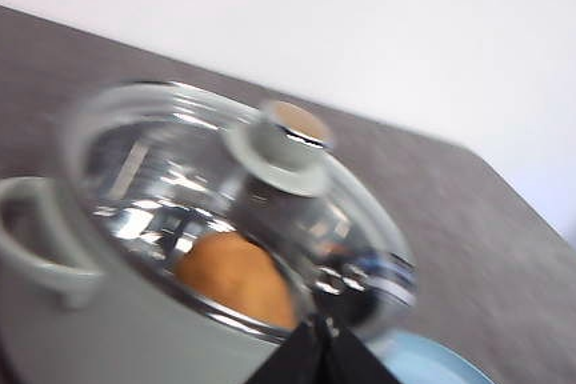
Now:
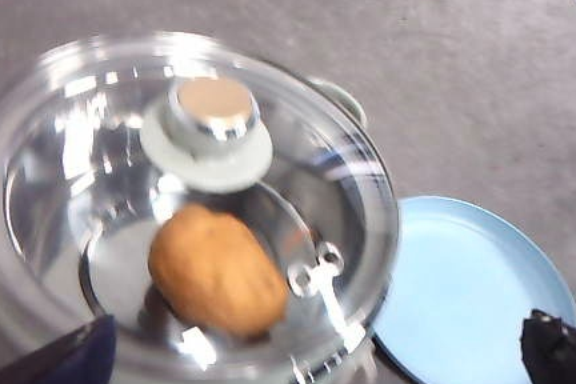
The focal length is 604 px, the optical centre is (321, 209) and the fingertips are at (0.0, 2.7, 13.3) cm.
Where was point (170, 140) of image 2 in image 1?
[251, 146]
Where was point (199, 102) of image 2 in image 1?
[289, 120]
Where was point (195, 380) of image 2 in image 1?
[216, 320]
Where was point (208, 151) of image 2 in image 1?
[281, 155]
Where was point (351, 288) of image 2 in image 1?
[360, 328]
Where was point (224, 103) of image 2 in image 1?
[307, 128]
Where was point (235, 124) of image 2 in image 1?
[312, 139]
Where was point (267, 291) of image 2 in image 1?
[278, 315]
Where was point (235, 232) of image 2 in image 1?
[264, 261]
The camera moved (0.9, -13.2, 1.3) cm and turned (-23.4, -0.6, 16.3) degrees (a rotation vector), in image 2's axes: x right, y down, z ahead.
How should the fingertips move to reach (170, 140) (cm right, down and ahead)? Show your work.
In image 1: (251, 146)
Lens distortion: small
Without the rotation = (251, 146) rotated by (23.4, 0.6, -16.3) degrees = (194, -100)
Shift in y = -100 - 140 = -240 px
Pixels from centre = -100 - 209 = -309 px
Depth = (focal length * move down - pixels from centre * move ahead) / shift = (604 * (-13.2) - (-309) * 1.3) / (-240) = (-7972.8 - (-401.7)) / (-240) = -7571.1 / (-240) = 31.5 cm
Right of the camera = (x - centre x) * depth / focal length = (170 - 321) * 31.5 / 604 = -7.9 cm
Down from the camera = (y - centre y) * depth / focal length = (140 - 209) * 31.5 / 604 = -3.6 cm
Offset = (right, down, depth) - fingertips = (-7.9, -3.6, 31.5) - (0.0, 2.7, 13.3) = (-7.9, -6.3, 18.2) cm
Between the fingers? no
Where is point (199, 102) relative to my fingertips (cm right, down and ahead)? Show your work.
In image 1: (289, 120)
Lens distortion: small
Without the rotation = (289, 120) rotated by (23.4, 0.6, -16.3) degrees = (224, -146)
Shift in y = -146 - 102 = -248 px
Pixels from centre = -146 - 209 = -355 px
Depth = (focal length * move down - pixels from centre * move ahead) / shift = (604 * (-13.2) - (-355) * 1.3) / (-248) = (-7972.8 - (-461.5)) / (-248) = -7511.3 / (-248) = 30.3 cm
Right of the camera = (x - centre x) * depth / focal length = (199 - 321) * 30.3 / 604 = -6.1 cm
Down from the camera = (y - centre y) * depth / focal length = (102 - 209) * 30.3 / 604 = -5.4 cm
Offset = (right, down, depth) - fingertips = (-6.1, -5.4, 30.3) - (0.0, 2.7, 13.3) = (-6.1, -8.1, 17.0) cm
Between the fingers? no
